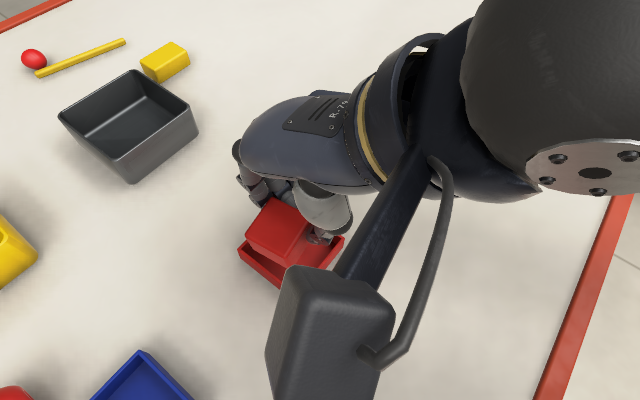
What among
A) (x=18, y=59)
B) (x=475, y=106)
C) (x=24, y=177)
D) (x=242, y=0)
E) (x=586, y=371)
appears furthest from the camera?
(x=586, y=371)

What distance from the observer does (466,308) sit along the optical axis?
33.0cm

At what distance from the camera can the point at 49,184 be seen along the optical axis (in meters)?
0.382

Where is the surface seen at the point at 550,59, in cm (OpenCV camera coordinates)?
(5.0, -3.0, 7.7)

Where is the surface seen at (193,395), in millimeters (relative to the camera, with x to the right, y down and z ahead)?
(-101, 156, 286)

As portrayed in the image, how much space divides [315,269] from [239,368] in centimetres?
25.1

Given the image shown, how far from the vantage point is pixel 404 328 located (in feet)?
0.218

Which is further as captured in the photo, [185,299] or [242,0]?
[242,0]

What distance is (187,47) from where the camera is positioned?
0.508 m

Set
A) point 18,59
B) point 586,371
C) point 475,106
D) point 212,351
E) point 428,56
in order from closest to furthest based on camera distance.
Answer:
point 475,106
point 428,56
point 212,351
point 18,59
point 586,371

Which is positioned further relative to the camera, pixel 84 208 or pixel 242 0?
pixel 242 0

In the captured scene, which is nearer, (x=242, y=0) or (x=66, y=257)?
(x=66, y=257)

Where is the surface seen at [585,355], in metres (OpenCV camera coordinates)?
(0.782, 0.458, 1.056)

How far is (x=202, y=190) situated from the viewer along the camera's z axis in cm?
38.6

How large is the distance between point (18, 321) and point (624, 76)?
42.0cm

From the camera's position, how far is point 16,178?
0.384 meters

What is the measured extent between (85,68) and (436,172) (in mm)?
528

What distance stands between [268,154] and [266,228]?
0.309 feet

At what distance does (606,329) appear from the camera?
1098 millimetres

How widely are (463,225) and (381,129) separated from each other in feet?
0.925

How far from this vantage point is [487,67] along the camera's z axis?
91 millimetres

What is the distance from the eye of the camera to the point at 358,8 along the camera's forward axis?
22.64 inches

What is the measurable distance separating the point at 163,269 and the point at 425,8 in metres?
0.551
